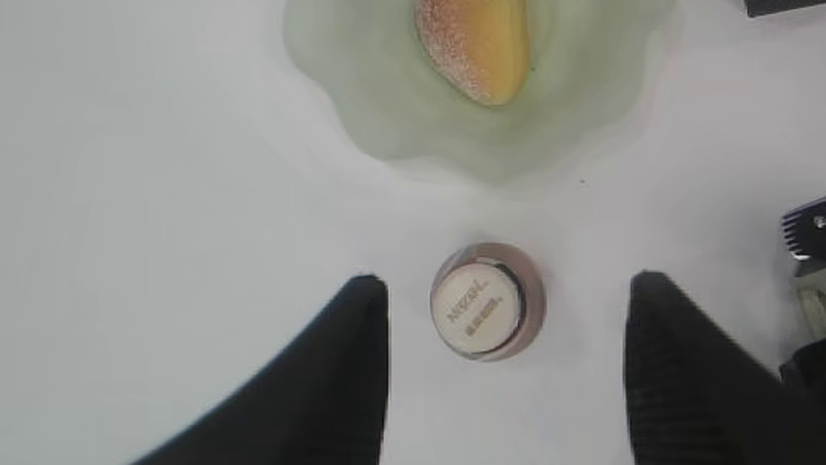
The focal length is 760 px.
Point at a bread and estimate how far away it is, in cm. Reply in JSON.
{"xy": [470, 14], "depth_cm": 41.1}
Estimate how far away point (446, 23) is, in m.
0.413
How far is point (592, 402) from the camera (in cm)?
42.9
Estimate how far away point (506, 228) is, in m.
0.451
